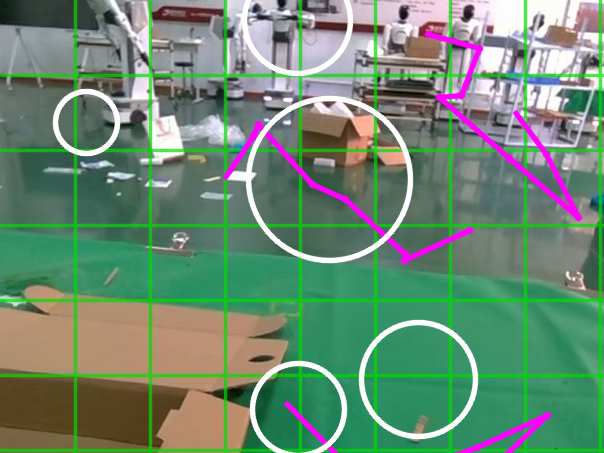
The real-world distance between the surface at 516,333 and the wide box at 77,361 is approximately forty-seven centimetres.
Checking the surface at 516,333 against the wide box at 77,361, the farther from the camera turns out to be the surface at 516,333.
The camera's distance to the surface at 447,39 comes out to five hundred seventeen centimetres.
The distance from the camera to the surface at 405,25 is five hundred thirty-seven centimetres.
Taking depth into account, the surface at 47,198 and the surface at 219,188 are one hundred five centimetres apart.
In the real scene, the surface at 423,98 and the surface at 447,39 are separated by sixty centimetres, point to point.
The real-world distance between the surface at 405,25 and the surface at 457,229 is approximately three hundred eleven centimetres.
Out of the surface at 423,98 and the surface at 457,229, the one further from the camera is the surface at 423,98.
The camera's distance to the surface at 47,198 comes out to three hundred eight centimetres.
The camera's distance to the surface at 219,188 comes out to three hundred forty-six centimetres.
